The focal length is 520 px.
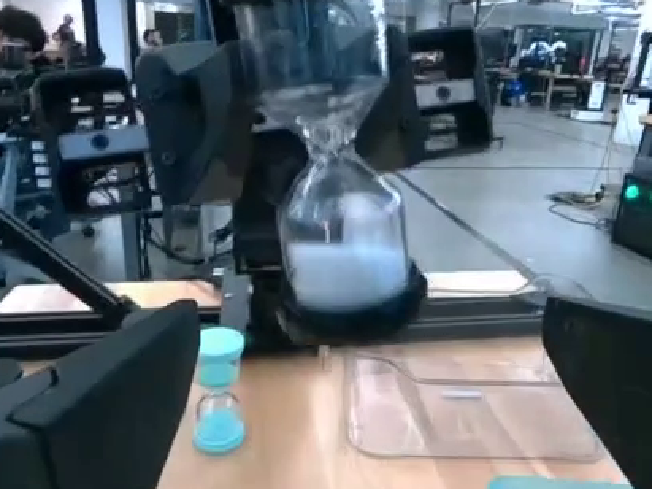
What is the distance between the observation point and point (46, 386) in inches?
2.72

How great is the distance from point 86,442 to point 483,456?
1.456 ft

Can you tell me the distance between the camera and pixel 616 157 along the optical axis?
4.59m

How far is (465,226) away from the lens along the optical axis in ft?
10.95

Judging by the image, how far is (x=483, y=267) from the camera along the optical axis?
2.95 metres

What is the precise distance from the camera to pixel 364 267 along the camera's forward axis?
13.6 centimetres

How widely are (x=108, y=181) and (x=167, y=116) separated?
0.04m

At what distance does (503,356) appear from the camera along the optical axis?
23.48 inches

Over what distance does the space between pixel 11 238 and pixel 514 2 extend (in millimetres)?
5286

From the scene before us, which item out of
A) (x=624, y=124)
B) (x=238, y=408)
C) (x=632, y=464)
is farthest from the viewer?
(x=624, y=124)

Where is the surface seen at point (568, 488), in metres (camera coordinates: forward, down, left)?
(0.340, 0.162, -0.161)

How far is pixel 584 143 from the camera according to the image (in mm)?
5099

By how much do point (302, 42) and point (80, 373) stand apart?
3.79 inches

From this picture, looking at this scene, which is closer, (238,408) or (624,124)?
(238,408)

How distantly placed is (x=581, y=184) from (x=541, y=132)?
0.96 m

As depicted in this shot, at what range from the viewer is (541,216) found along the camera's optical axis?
3897 mm

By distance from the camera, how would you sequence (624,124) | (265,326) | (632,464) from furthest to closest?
(624,124) → (265,326) → (632,464)

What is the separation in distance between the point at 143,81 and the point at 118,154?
3.2cm

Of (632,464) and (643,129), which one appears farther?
(643,129)

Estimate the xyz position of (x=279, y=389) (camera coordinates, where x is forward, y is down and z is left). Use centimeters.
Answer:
(52.5, 14.7, 4.6)

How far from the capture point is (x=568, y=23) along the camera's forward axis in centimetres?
482.7

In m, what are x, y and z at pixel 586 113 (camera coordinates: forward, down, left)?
(5.115, -1.320, -2.624)

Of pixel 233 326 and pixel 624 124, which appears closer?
pixel 233 326
